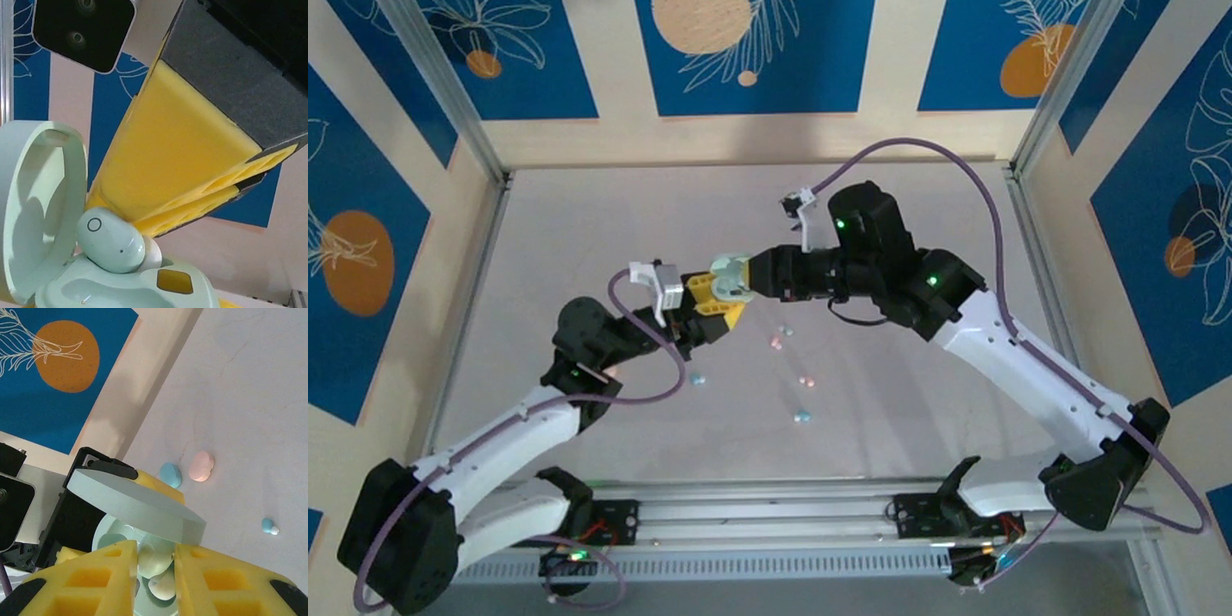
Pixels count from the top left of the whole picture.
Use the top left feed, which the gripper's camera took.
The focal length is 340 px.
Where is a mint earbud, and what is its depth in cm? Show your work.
Position in the image: (111, 240)
Edges: (79, 221), (149, 268)
Size in the image = sqrt((149 - 79)**2 + (268 - 221)**2) = 84 px
Actual size ~ 2.2 cm
Distance = focal length * actual size / size in the image = 340 * 2.2 / 84 = 8.9 cm
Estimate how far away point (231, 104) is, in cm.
8.6
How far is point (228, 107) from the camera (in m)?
0.085
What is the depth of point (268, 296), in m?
0.743
